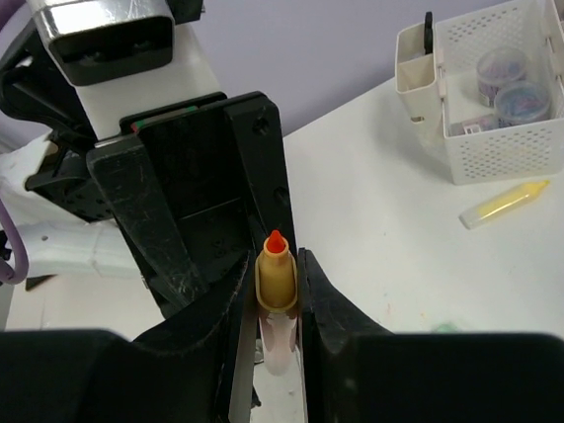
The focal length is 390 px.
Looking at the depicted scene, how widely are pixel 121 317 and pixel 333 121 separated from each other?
0.486 m

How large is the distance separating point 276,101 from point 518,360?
65.5 centimetres

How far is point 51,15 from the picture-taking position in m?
0.122

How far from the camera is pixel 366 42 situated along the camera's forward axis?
0.602 m

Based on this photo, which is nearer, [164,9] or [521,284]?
[164,9]

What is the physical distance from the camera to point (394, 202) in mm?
529

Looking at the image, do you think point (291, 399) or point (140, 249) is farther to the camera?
point (291, 399)

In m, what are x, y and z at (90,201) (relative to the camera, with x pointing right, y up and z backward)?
(-0.139, 0.008, -0.287)

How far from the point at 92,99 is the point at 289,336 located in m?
0.122

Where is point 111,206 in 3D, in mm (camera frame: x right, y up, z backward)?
(-67, 2, -153)

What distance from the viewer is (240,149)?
6.67 inches

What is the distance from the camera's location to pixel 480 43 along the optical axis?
0.527 metres

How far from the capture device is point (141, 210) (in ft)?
0.517

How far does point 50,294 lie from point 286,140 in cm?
55.7

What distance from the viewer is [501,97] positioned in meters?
0.469

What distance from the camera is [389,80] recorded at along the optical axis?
0.637m

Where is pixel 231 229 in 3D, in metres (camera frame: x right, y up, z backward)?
(-0.026, -0.009, -0.205)

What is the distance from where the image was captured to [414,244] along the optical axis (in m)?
0.488

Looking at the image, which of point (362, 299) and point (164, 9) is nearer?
point (164, 9)

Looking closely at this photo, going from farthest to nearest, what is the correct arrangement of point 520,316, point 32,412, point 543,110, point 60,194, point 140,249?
point 543,110
point 520,316
point 60,194
point 140,249
point 32,412

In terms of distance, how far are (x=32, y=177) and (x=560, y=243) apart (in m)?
0.508

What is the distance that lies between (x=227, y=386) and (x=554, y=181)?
50.2 cm

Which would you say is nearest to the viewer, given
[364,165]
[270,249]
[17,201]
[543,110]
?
[270,249]
